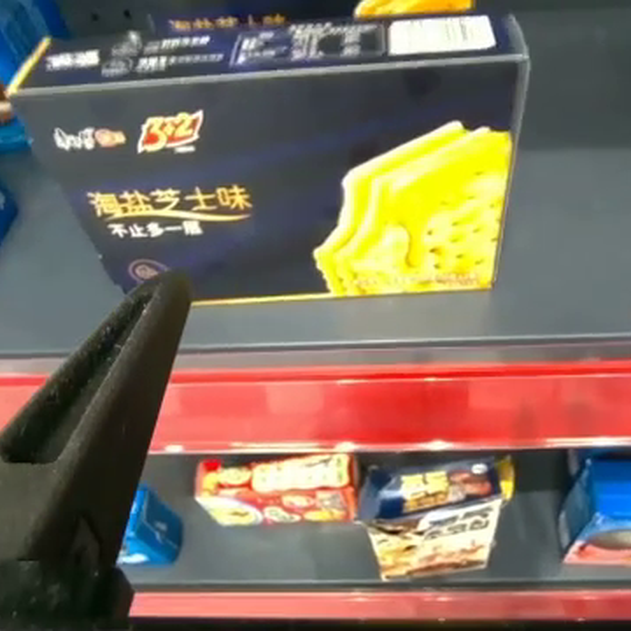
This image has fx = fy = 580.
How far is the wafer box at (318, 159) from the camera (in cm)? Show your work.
True span ≈ 15.5 cm
Opposite edges: (52, 173), (512, 149)
Apparent span = sqrt((512 - 52)^2 + (173 - 149)^2) = 461 px
Depth = focal length * true span / apparent span = 580 * 15.5 / 461 = 19.5 cm
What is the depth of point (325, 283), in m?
0.238
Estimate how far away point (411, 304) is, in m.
0.243
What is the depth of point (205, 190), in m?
0.200
